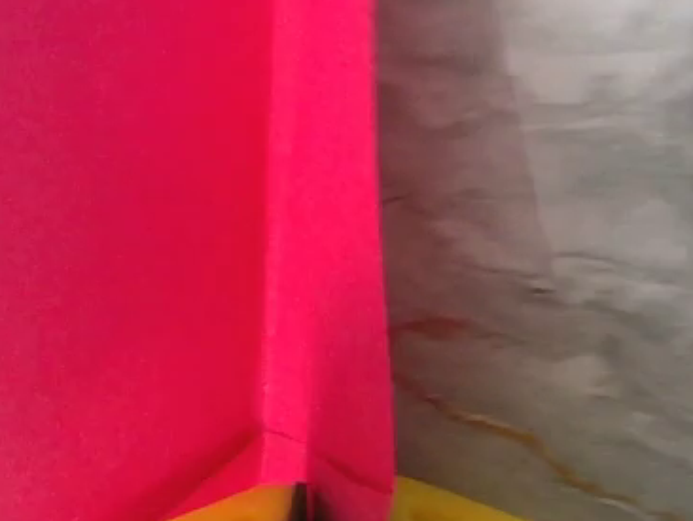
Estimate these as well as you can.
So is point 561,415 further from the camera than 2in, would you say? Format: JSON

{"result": true}

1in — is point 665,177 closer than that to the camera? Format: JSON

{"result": false}

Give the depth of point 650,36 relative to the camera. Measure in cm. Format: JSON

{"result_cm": 7.6}

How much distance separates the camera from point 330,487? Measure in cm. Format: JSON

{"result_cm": 8.5}

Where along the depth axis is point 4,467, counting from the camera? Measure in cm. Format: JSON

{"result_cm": 8.6}

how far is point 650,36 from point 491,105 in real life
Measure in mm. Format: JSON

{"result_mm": 18}

